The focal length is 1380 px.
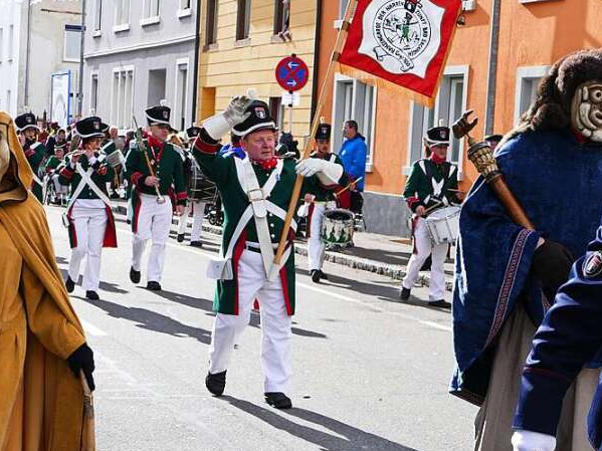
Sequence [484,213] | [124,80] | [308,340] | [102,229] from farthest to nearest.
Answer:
[124,80]
[102,229]
[308,340]
[484,213]

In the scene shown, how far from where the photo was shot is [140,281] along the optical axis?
1640 cm

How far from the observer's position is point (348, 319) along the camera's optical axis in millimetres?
13674

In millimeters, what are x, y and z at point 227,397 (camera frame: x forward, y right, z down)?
(9060, -482, 1130)

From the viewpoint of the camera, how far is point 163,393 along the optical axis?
358 inches

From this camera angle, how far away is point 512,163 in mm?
4993

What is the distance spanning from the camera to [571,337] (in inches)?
140

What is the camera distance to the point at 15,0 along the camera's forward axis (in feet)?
198

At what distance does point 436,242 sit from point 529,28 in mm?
7496

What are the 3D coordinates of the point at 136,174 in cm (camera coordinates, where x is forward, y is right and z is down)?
(1656, -196, -61)

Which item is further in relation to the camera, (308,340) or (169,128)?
(169,128)

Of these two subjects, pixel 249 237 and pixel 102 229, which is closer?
pixel 249 237

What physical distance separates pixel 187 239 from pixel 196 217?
1.34 metres

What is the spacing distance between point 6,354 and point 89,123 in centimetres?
1151

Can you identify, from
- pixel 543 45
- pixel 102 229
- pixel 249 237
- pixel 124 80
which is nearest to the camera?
pixel 249 237

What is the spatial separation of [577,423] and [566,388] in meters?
1.19

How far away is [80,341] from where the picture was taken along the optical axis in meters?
5.06

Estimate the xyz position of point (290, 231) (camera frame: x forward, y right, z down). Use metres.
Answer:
(8.98, -0.06, 0.04)

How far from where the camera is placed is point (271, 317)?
8851 mm

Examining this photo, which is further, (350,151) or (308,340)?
(350,151)

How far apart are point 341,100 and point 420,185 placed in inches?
513

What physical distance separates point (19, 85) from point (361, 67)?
5219 cm

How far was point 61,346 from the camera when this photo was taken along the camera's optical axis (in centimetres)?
503
